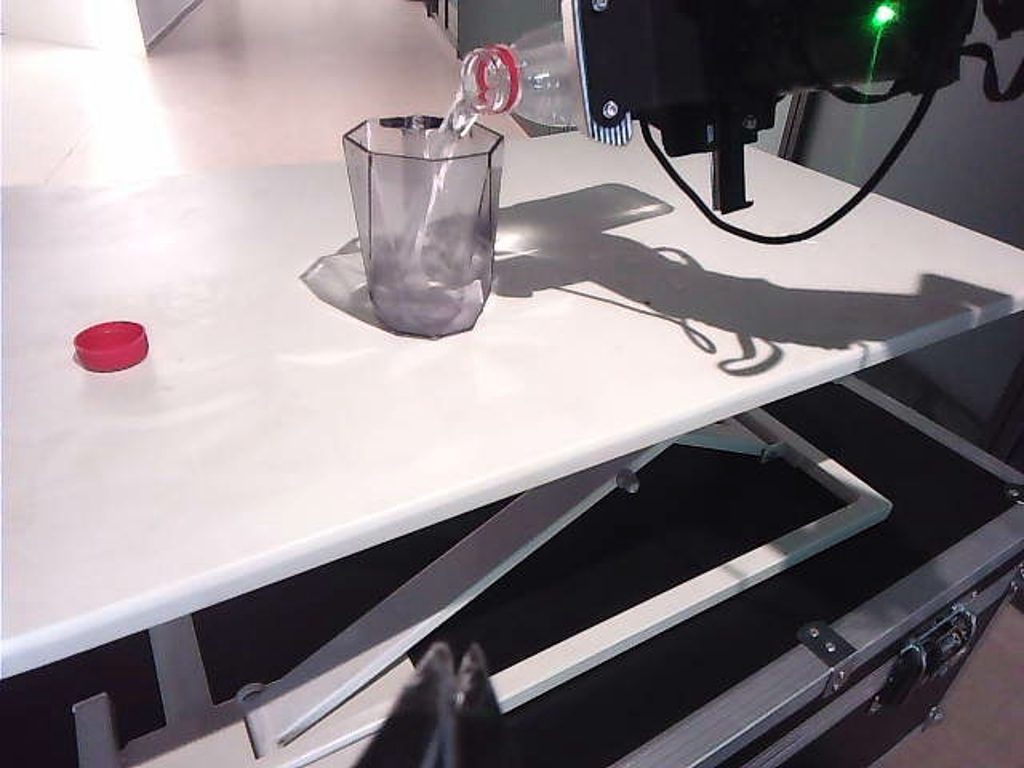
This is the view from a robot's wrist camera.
(1) 2 inches wide hole, the mug pass or not
a) No
b) Yes
Solution: a) No
(2) In the real world, how long is the mug?
a) 1.0 inches
b) 0.5 inches
c) 4.7 inches
d) 2.2 inches
Solution: c) 4.7 inches
(3) What distance is the mug from the camera at?
a) 14.6 inches
b) 8.3 inches
Solution: a) 14.6 inches
(4) what is distance of the small red cap to the camera
a) 7.2 inches
b) 14.2 inches
Solution: b) 14.2 inches
(5) distance from the mug near (424, 240) to the small red cap near (111, 344)?
a) 13.3 inches
b) 6.4 inches
c) 3.1 inches
d) 1.5 inches
Solution: b) 6.4 inches
